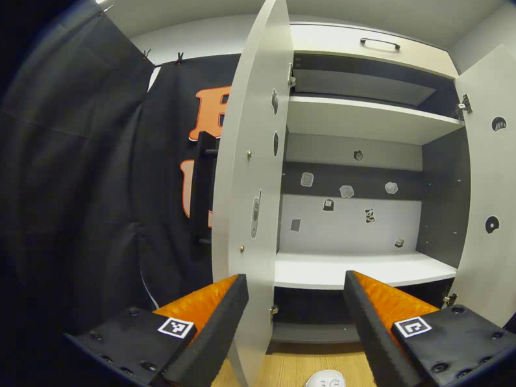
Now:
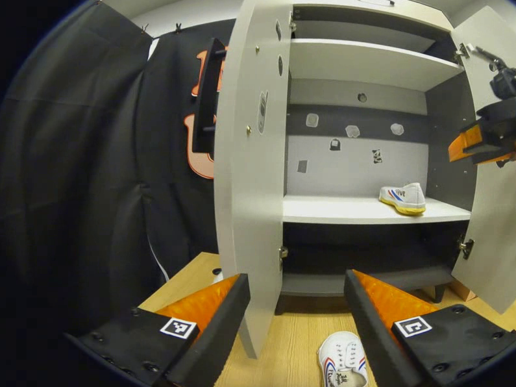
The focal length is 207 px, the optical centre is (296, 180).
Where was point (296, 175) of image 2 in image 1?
[290, 233]
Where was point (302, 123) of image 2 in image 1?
[296, 182]
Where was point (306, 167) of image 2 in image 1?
[299, 225]
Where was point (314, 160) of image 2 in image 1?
[307, 219]
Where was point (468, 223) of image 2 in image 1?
[453, 278]
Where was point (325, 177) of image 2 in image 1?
[317, 236]
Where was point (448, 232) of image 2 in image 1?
[435, 286]
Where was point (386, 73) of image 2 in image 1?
[384, 130]
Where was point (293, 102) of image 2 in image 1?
[288, 159]
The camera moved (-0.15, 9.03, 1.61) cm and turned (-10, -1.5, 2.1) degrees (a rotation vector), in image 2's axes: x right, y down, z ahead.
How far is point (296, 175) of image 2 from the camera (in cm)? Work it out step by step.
Same point in image 1: (290, 233)
Lens distortion: too large to triangulate
Depth: about 61.9 cm
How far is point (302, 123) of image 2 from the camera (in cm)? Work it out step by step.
Same point in image 1: (296, 182)
Lens distortion: too large to triangulate
Depth: about 59.3 cm
